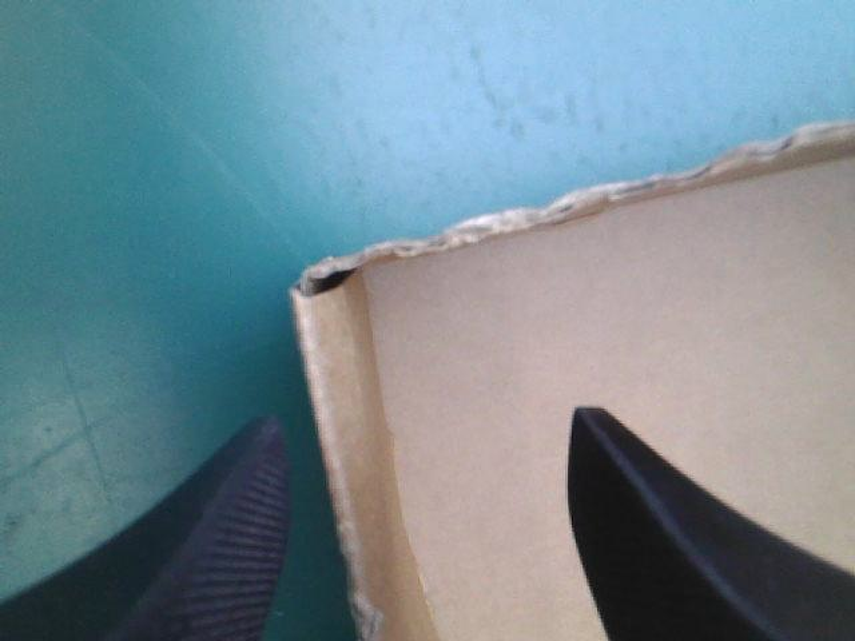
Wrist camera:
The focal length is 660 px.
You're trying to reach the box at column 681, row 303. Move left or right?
Right.
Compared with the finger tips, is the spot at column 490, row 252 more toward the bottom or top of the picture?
Top.
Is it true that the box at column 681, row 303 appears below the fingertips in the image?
No.
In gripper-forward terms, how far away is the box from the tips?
117mm.
